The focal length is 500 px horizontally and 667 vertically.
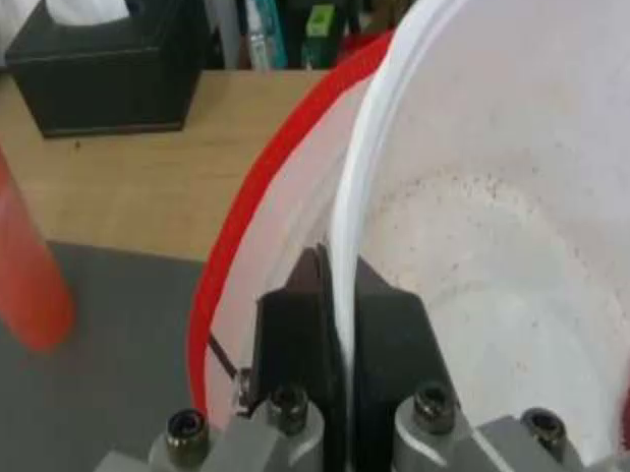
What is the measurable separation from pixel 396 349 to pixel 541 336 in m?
0.122

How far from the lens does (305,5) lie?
108.7 cm

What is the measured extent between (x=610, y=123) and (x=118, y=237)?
471 mm

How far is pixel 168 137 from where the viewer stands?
0.615 metres

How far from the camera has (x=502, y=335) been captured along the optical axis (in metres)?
0.196

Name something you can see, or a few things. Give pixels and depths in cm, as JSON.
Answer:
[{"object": "wide white bowl", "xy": [573, 173], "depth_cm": 19.6}]

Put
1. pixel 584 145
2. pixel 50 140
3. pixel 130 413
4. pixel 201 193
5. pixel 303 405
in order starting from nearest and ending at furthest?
pixel 303 405 → pixel 584 145 → pixel 130 413 → pixel 201 193 → pixel 50 140

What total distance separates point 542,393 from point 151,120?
53.5 centimetres

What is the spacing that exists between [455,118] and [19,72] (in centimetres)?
58.6

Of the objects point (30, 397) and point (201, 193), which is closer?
point (30, 397)

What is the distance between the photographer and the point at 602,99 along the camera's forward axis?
0.184 meters

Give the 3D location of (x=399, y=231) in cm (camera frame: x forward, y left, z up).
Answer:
(18.9, -3.2, 0.1)

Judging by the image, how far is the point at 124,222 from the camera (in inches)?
21.33

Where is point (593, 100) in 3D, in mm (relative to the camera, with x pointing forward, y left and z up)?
(184, -100, 36)

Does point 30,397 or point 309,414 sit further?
point 30,397

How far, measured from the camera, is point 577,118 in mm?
188

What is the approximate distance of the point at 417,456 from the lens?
0.083 meters

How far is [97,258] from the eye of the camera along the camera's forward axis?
51.3 cm
